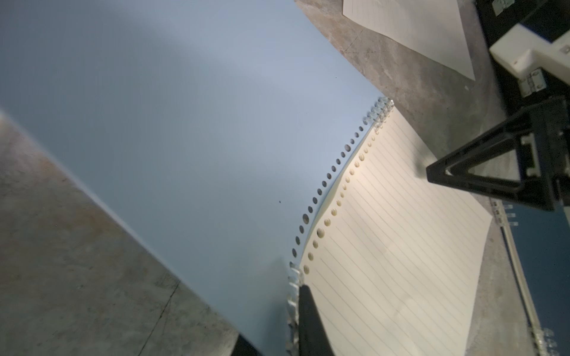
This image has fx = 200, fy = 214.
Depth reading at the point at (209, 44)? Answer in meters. About 0.150 meters
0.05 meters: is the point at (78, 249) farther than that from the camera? Yes
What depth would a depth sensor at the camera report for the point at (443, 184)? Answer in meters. About 0.183 meters
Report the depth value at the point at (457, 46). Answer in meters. About 0.320 meters
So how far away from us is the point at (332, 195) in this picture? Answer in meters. About 0.159 meters
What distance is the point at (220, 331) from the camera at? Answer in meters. About 0.123 meters
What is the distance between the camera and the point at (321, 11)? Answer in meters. About 0.227 meters
